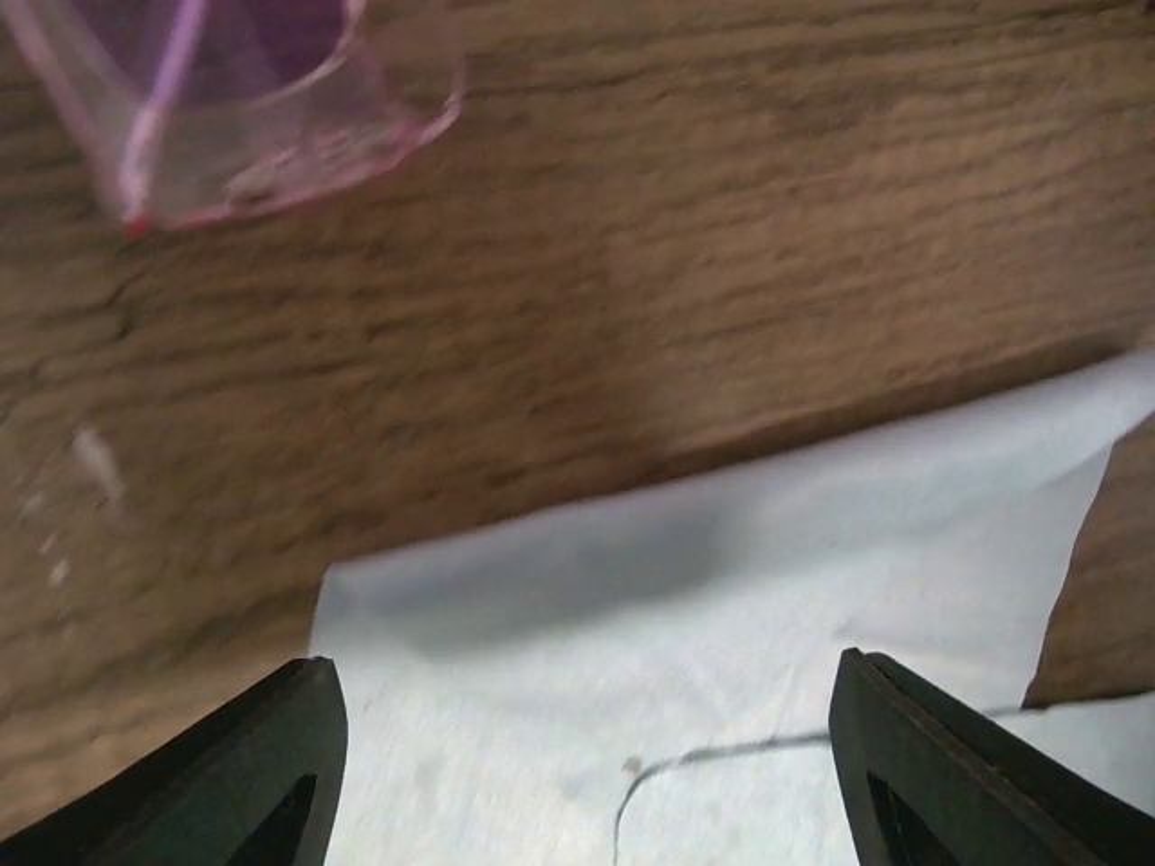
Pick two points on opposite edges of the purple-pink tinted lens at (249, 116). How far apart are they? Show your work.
True span ≈ 5.3 cm
Opposite edges: (60, 116), (457, 116)
Span in pixels = 457 − 60 = 397 px
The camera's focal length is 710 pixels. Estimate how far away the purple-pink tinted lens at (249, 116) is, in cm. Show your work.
Depth = focal length × true span / span in pixels = 710 × 5.3 / 397 = 9.5 cm
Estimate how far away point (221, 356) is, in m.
0.104
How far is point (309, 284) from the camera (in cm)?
10.4
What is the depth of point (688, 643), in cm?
12.8
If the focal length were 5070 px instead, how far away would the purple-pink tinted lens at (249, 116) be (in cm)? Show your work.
Depth = focal length × true span / span in pixels = 5070 × 5.3 / 397 = 67.7 cm
